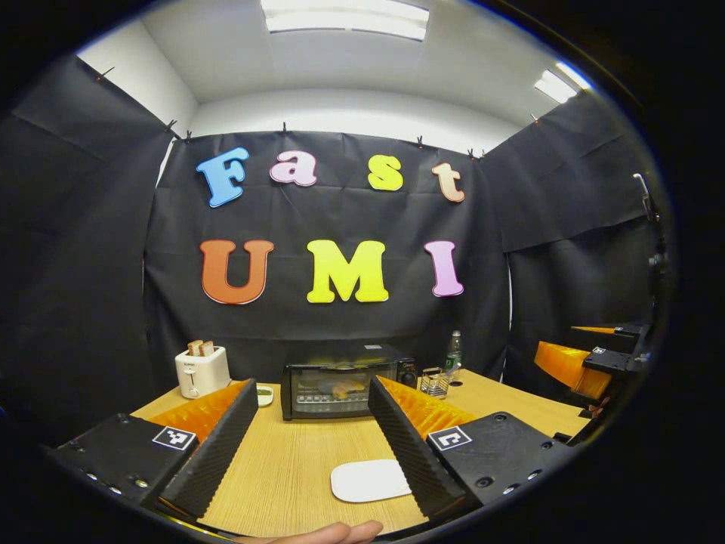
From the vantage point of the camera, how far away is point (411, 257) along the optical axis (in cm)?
105.0

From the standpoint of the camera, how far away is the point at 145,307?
64.6 cm

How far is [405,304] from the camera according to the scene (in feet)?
3.258

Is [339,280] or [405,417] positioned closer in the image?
[405,417]

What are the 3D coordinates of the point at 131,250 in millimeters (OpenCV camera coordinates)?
(-833, -101, 578)

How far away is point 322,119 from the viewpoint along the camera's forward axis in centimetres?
113.8

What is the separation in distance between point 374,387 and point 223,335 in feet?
2.820

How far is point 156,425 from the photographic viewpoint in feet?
0.156

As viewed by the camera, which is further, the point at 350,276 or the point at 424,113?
the point at 424,113

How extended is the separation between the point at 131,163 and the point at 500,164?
1.867 meters

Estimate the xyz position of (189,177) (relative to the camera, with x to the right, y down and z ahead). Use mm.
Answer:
(-768, -516, 821)

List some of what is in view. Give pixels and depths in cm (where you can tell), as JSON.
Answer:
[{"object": "bottle", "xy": [454, 353], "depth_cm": 74.6}, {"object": "small glass holder", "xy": [434, 381]}, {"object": "black electric oven", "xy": [336, 389], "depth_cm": 49.9}, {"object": "small dish", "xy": [265, 394], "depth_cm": 59.1}, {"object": "flat white plate", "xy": [370, 480]}, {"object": "wooden table", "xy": [291, 468]}]

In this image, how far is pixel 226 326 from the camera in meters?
0.792

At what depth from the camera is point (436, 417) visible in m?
0.091

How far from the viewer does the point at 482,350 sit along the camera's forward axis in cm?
99.0

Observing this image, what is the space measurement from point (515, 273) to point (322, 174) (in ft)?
3.529

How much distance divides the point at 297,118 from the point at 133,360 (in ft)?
5.232

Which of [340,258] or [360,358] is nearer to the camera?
[360,358]
